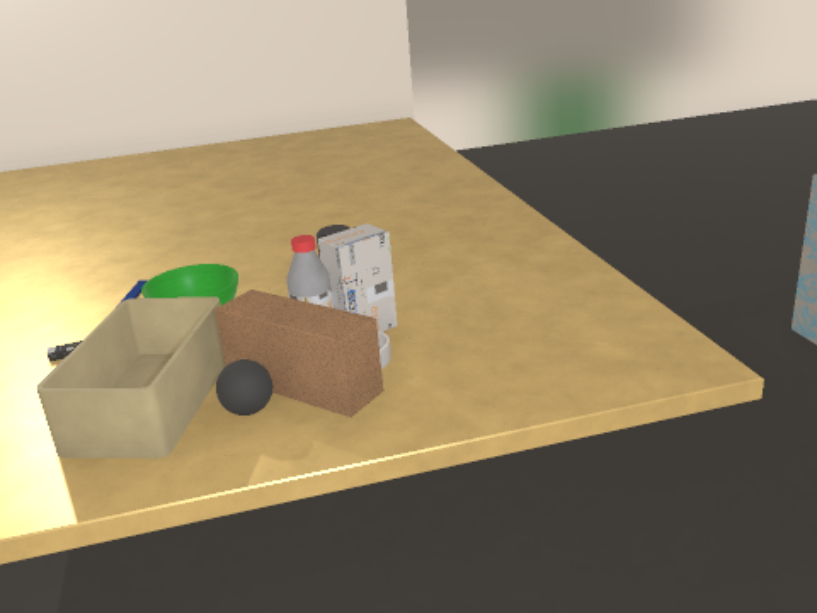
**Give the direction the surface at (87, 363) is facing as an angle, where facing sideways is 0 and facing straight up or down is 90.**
0 deg

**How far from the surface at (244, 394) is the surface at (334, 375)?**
10.6 cm

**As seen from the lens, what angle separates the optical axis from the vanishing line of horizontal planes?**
25 deg

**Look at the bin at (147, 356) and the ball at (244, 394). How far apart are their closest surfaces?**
3.2 cm

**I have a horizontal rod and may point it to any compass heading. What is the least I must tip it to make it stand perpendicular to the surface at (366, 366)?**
0 deg

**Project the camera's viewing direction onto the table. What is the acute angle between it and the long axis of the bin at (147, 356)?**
8 deg

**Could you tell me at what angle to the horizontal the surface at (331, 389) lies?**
90 deg

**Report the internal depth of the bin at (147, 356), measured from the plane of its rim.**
8.2 cm

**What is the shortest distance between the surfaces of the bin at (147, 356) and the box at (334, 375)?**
1.4 cm

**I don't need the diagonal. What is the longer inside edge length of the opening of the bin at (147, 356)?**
22.7 cm

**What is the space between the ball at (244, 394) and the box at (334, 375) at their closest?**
1.2 cm

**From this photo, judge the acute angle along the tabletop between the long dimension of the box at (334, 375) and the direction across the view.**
34 deg

